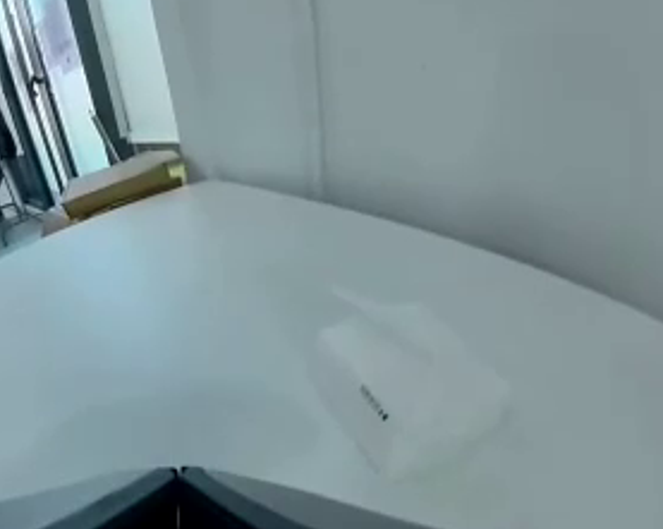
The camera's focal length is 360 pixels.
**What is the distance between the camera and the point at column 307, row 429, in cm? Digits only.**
25.3

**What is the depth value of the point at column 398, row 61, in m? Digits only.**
0.514

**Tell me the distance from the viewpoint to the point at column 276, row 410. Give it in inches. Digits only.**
10.5

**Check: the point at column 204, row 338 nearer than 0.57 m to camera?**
Yes.

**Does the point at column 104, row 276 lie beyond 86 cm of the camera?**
No.

